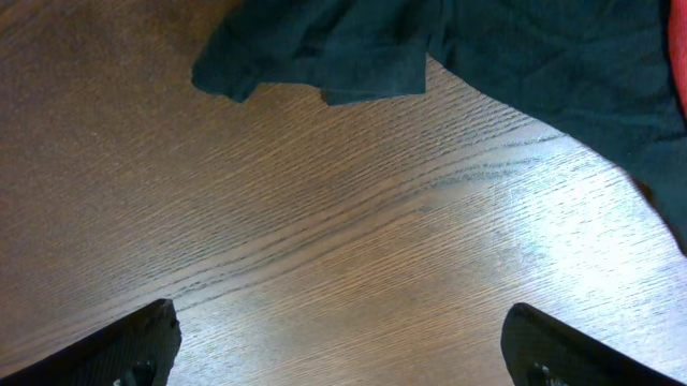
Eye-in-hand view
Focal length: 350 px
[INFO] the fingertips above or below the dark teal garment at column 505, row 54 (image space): Below.
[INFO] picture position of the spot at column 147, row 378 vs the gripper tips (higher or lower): Lower.
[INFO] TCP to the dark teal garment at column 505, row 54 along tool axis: 0.10 m.
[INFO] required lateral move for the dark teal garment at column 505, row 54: Right.
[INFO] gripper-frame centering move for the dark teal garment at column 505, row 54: 0.07 m right / 0.06 m up.
